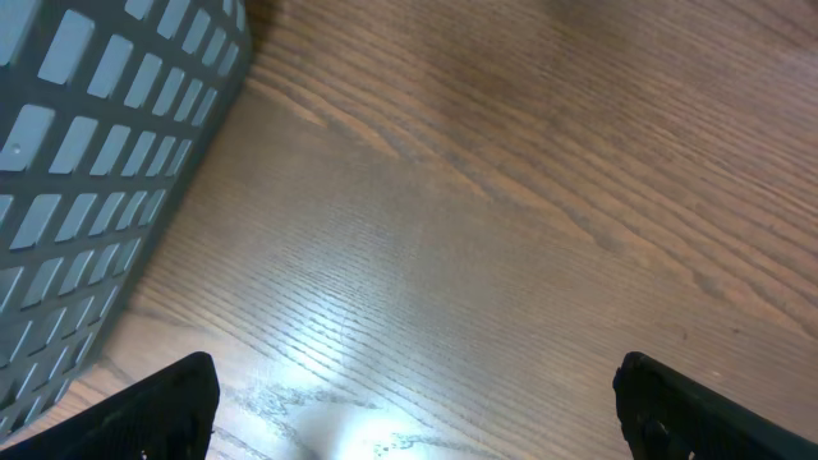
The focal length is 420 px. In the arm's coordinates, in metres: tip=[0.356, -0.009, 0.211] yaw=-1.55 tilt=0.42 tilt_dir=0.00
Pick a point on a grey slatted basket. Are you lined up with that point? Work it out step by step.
Grey slatted basket: at (123, 69)
Going straight down, the gripper lands at: (407, 265)
Error right in the picture ~ -0.123 m
Error up in the picture ~ 0.100 m
Picture right, in the arm's axes = (cos(yaw), sin(yaw)) = (cos(-1.55), sin(-1.55)) = (0.021, -1.000)
Picture up, in the arm's axes = (-sin(yaw), cos(yaw)) = (1.000, 0.021)
Move = error right * picture right + error up * picture up = -0.123 * (0.021, -1.000) + 0.100 * (1.000, 0.021) = (0.097, 0.125) m
Goal = tip + move = (0.356, -0.009) + (0.097, 0.125) = (0.453, 0.116) m
Distance to move = sqrt(0.097**2 + 0.125**2) = 0.158 m
Lined up (within 0.02 m)? 0.158 >= 0.02, so no
